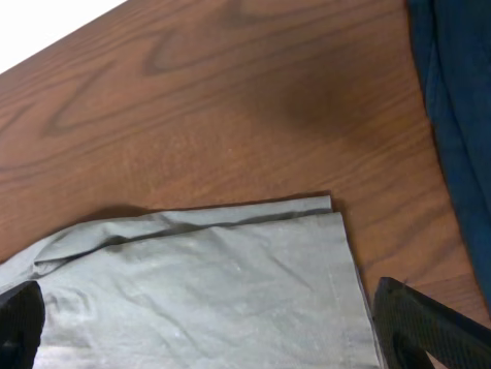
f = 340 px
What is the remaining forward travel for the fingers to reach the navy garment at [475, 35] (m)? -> Around 0.188 m
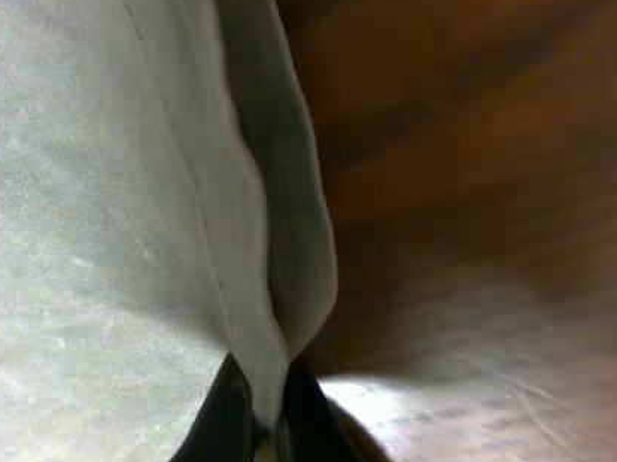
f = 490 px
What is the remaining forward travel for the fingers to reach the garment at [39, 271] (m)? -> Around 0.014 m
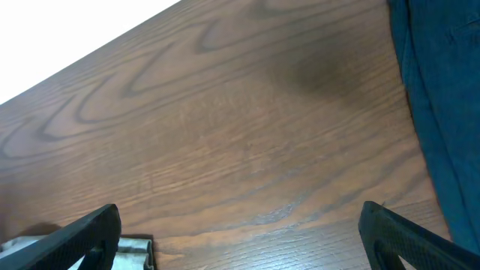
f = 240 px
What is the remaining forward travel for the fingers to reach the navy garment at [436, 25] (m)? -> Around 0.185 m
